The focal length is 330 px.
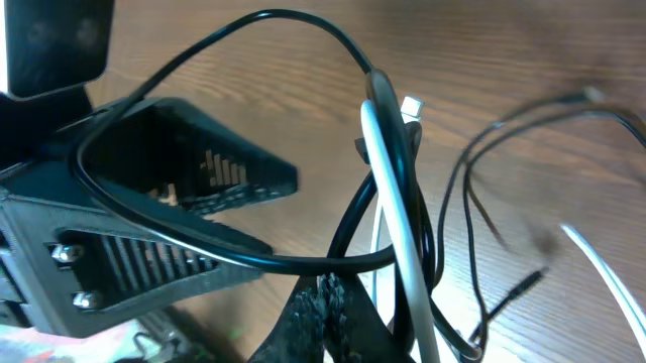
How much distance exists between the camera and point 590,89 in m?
0.267

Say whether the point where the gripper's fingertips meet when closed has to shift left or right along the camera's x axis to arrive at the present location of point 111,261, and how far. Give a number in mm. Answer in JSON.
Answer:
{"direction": "left", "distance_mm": 73}

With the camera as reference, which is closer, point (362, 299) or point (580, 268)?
point (362, 299)

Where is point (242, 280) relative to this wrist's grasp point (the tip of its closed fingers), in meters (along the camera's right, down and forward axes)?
(-0.028, 0.002, 0.026)

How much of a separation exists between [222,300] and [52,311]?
1.417 feet

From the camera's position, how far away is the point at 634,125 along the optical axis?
0.252 metres

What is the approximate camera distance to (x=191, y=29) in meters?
0.587

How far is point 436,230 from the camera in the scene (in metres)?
0.334

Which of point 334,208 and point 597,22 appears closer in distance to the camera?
point 597,22

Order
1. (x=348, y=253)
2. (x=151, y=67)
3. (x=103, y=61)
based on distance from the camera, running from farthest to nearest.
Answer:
(x=151, y=67)
(x=348, y=253)
(x=103, y=61)

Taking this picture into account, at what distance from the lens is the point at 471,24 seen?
320 millimetres

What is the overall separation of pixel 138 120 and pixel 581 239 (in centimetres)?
33.2

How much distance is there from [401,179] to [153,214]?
8.1cm

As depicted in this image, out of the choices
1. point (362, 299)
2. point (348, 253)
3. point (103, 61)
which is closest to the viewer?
point (362, 299)

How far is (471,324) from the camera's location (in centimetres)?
31.3

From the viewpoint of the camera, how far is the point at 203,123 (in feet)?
0.511

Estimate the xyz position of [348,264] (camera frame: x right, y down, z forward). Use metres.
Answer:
(0.008, 0.024, 0.091)

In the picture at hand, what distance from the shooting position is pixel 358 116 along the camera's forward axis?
38.8 cm

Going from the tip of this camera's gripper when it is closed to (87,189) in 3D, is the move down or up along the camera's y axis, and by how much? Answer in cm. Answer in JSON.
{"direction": "up", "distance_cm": 3.2}

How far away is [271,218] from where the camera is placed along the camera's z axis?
1.519 feet

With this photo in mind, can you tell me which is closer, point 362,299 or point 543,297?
point 362,299

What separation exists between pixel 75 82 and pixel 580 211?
0.349m

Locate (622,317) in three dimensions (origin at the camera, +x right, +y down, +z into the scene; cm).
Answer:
(23.5, 10.7, 25.3)

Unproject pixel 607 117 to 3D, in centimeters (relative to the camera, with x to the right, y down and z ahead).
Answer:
(23.1, -5.0, 26.1)

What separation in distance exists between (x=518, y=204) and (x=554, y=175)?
0.037 m

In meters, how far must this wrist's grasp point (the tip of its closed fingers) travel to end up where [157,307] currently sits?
0.069

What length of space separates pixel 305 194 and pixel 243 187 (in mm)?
271
